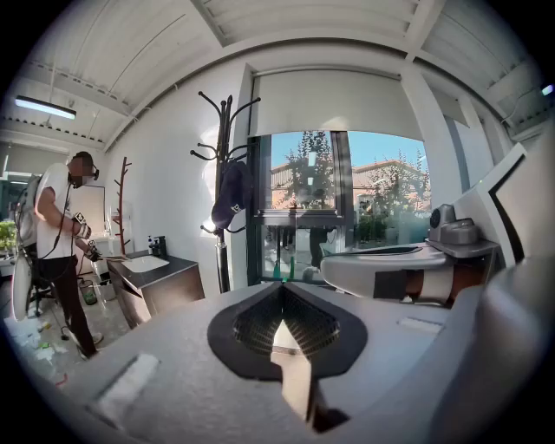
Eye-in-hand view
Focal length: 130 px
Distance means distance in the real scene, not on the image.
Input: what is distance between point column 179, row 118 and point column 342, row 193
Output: Around 159.7 cm
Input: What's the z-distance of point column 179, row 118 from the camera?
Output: Around 87.2 cm
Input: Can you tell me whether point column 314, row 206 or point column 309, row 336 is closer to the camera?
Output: Point column 309, row 336
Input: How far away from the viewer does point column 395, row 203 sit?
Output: Around 82.8 cm
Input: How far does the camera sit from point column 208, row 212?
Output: Around 81.2 cm
